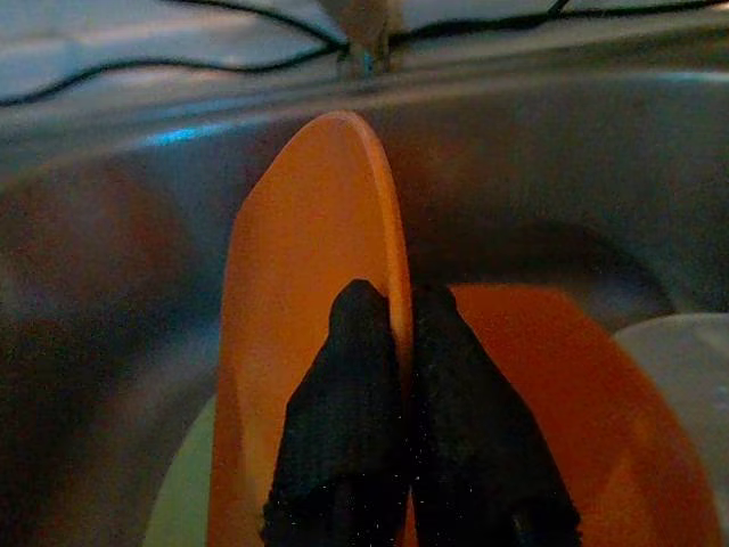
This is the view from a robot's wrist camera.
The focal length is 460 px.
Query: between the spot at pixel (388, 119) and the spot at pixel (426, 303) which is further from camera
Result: spot at pixel (388, 119)
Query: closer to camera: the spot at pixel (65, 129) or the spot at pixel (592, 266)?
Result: spot at pixel (65, 129)
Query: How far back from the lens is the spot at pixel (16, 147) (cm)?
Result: 25.8
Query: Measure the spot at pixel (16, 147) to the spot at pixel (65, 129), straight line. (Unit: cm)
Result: 2.8
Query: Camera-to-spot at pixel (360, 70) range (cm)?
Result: 29.5
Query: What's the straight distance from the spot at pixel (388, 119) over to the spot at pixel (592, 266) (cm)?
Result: 18.9
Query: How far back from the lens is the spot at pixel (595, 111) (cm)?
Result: 28.3
